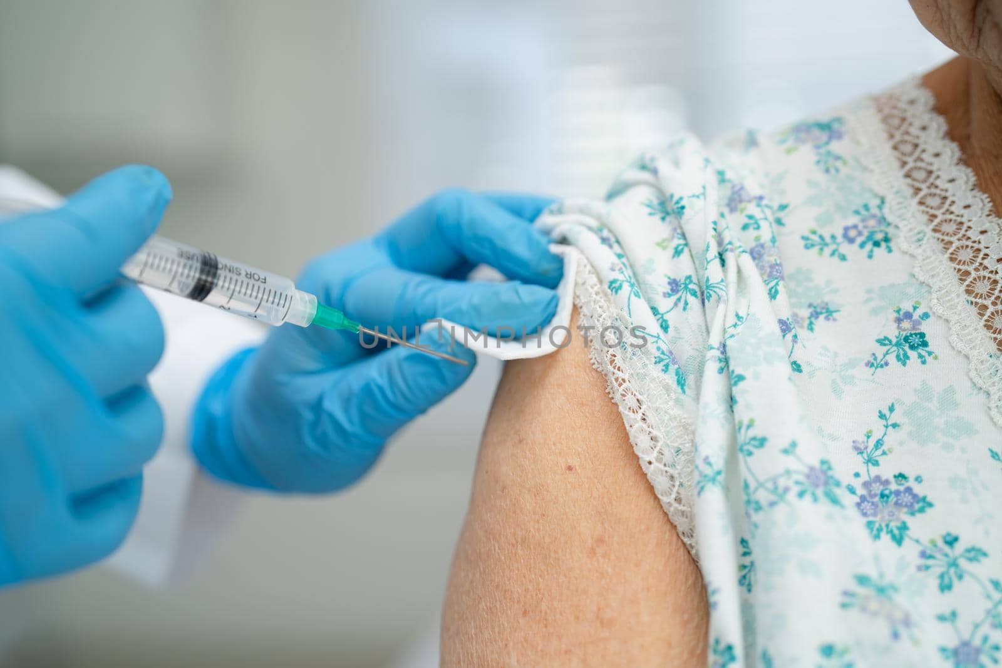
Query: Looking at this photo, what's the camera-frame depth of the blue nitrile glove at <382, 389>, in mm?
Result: 242 mm
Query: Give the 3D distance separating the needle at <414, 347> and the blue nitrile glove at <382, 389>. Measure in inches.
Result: 1.0 in
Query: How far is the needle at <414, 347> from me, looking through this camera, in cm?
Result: 22.3 cm
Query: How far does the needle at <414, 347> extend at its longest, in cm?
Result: 3.0 cm
